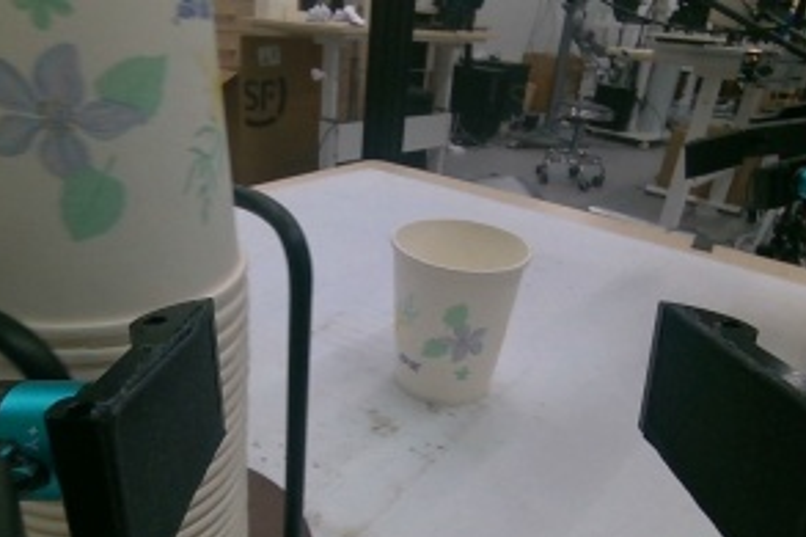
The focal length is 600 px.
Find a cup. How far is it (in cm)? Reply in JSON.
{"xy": [471, 304], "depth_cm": 27.7}
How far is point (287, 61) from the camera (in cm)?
251.8
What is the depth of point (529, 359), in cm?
36.5
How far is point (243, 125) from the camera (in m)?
2.54
